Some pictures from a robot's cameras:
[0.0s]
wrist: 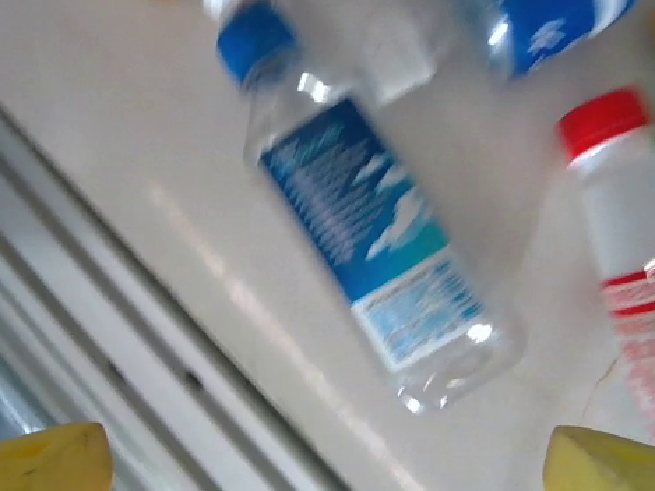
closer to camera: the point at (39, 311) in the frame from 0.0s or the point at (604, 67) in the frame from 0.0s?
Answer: the point at (604, 67) in the frame from 0.0s
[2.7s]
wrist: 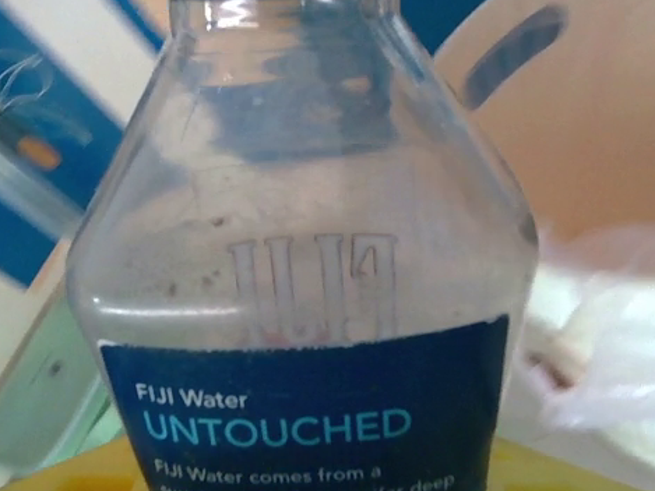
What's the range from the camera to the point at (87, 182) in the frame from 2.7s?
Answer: roughly 0.807 m
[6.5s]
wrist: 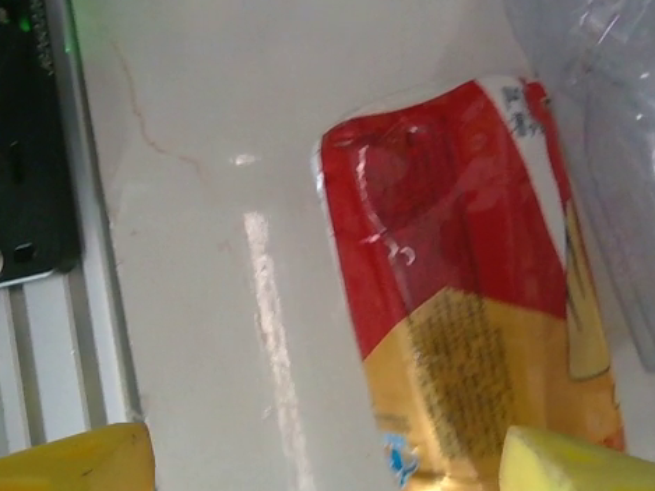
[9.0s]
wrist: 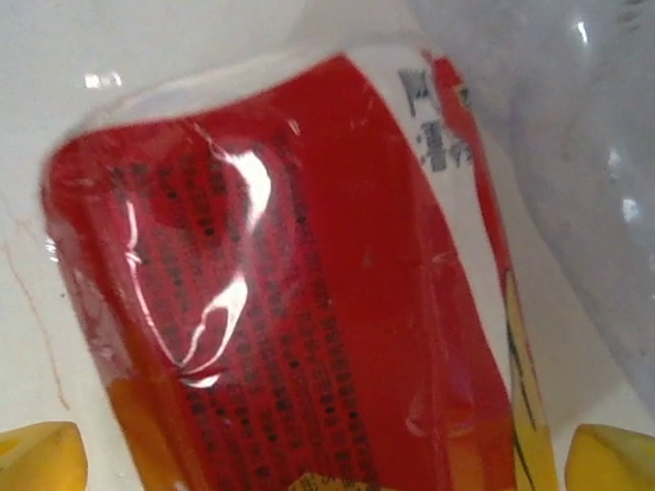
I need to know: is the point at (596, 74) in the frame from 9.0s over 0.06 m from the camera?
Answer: yes
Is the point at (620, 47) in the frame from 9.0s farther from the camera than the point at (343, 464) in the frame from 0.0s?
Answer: no
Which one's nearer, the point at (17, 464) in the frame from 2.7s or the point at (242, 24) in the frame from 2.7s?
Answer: the point at (242, 24) in the frame from 2.7s
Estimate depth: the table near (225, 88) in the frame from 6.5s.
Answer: roughly 0.194 m
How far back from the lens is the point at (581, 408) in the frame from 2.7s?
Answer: roughly 0.251 m
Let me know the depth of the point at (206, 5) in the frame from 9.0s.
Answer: roughly 0.112 m
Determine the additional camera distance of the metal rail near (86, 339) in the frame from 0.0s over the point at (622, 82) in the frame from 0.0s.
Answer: roughly 0.052 m
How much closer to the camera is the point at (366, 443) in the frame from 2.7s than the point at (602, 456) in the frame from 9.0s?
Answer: 0.030 m
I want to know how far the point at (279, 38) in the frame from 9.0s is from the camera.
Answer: roughly 0.112 m
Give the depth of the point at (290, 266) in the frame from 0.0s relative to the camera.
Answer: roughly 0.248 m
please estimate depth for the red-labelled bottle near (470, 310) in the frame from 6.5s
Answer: roughly 0.112 m
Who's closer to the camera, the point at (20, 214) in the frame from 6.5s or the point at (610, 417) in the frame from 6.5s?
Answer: the point at (610, 417) in the frame from 6.5s
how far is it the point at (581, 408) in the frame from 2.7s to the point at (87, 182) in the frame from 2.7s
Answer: roughly 0.749 m
